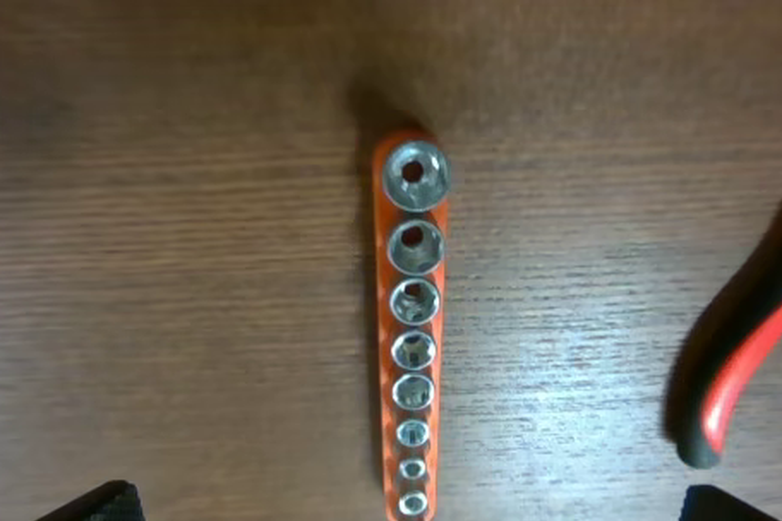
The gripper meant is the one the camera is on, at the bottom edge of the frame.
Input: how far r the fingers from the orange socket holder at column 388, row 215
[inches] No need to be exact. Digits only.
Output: 3
